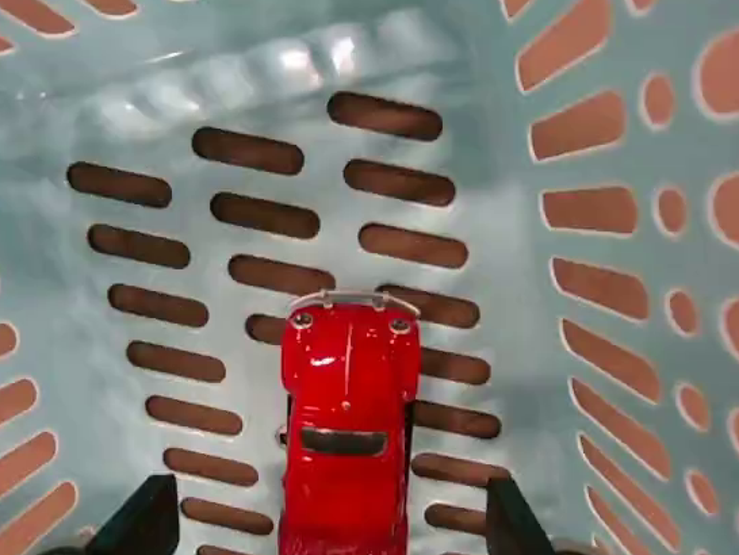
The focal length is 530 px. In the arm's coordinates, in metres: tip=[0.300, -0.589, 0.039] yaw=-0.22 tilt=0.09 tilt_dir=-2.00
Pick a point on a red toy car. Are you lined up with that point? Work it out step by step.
Red toy car: pixel (349, 444)
Spot straight below the gripper: (335, 484)
Error right in the image ≈ 0.004 m
Error up in the image ≈ 0.013 m
Image right, in the arm's axes = (cos(yaw), sin(yaw)) = (cos(-0.22), sin(-0.22)) = (0.976, -0.218)
Image up, in the arm's axes = (-sin(yaw), cos(yaw)) = (0.218, 0.976)
Move = error right · image right + error up · image up = 0.004 · (0.976, -0.218) + 0.013 · (0.218, 0.976) = (0.007, 0.012) m
New position = tip + move = (0.300, -0.589) + (0.007, 0.012) = (0.307, -0.577) m
Length of the move = √(0.007² + 0.012²) = 0.014 m
Lined up (within 0.02 m)? 0.014 < 0.02, so yes
